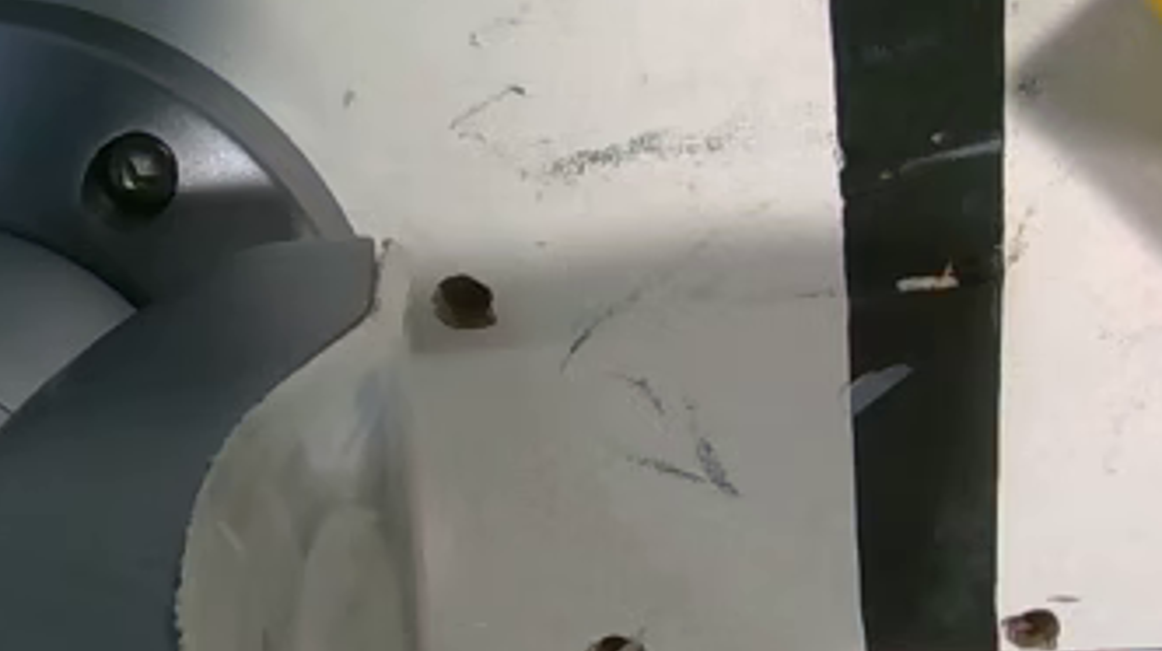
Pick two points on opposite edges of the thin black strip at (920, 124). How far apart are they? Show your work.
True span ~ 2.0 cm
Edge pixels: (838, 124), (1002, 124)
Apparent span = 1002 - 838 = 164 px
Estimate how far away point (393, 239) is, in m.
0.195
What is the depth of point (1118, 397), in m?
0.191
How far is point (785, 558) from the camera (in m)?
0.215
